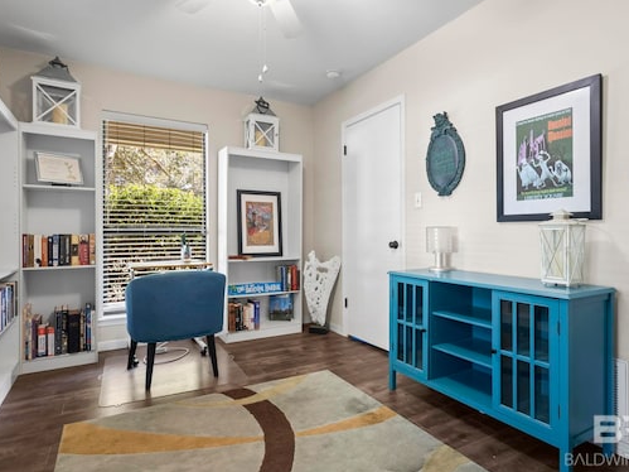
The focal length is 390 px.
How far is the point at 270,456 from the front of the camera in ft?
6.24

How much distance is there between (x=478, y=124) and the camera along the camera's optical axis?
2.66 meters

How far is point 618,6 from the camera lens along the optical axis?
1.90 meters

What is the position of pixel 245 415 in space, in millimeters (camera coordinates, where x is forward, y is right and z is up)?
(2299, -403, -1046)

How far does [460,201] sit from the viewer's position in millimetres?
2799

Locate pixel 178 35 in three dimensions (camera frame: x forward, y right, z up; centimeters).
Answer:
(299, -105, 154)

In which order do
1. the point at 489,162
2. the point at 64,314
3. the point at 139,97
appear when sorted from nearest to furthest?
1. the point at 489,162
2. the point at 64,314
3. the point at 139,97

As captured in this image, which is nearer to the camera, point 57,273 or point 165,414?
point 165,414

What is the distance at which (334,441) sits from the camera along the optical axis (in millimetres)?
2029

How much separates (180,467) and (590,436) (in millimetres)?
1944

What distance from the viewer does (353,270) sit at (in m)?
3.96

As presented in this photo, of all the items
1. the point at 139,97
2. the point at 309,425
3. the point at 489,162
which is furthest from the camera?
the point at 139,97

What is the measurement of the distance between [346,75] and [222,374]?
2.90m

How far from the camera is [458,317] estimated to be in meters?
2.33

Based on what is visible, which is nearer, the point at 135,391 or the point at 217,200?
the point at 135,391

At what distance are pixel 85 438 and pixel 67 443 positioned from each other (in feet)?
0.26

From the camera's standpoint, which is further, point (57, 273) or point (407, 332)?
point (57, 273)

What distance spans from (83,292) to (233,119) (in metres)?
2.23

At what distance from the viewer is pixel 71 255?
10.4 ft

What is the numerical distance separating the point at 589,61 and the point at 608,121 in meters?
0.35

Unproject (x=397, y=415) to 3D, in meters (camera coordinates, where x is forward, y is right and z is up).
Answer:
(2.30, 0.49, -1.05)

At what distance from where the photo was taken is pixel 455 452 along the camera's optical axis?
1.93m

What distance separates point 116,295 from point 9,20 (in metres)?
2.34
